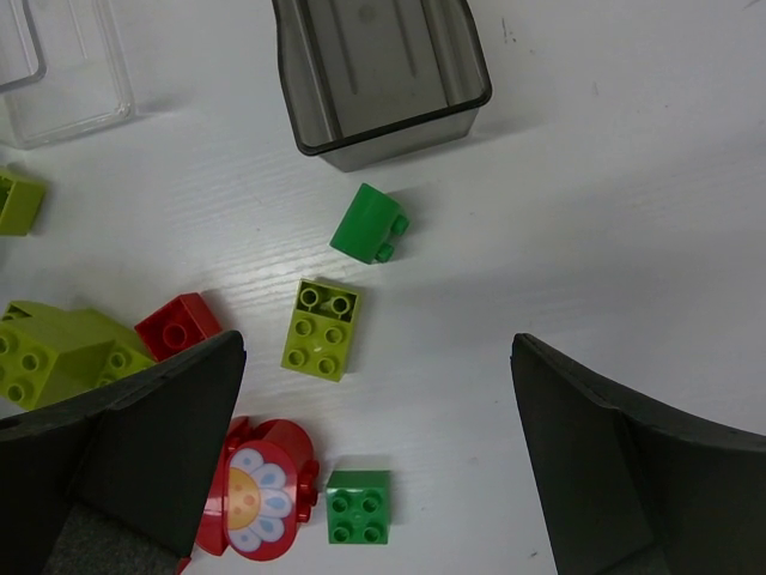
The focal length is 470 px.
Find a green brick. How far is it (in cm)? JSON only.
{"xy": [357, 494], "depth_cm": 24.2}
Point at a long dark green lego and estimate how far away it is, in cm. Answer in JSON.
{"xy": [374, 218], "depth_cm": 20.9}
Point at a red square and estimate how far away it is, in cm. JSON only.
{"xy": [182, 324], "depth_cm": 24.2}
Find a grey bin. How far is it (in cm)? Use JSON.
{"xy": [384, 77], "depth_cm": 24.5}
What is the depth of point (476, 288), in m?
0.249
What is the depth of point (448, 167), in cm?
24.6
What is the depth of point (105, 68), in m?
0.258
